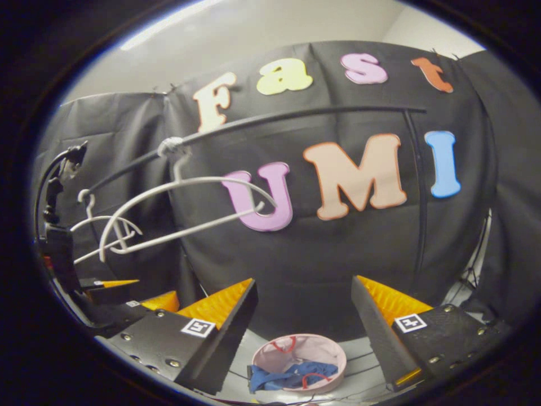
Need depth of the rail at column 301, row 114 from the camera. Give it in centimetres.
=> 27.1 centimetres, roughly.
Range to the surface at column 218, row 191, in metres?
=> About 0.767 metres.
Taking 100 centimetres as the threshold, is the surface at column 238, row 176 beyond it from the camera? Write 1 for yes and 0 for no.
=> 0
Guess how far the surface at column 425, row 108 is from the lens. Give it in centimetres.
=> The surface at column 425, row 108 sits about 41.8 centimetres away.
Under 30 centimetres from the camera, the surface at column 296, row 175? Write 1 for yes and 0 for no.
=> 0
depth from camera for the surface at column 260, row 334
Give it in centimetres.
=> 86.1 centimetres, roughly.
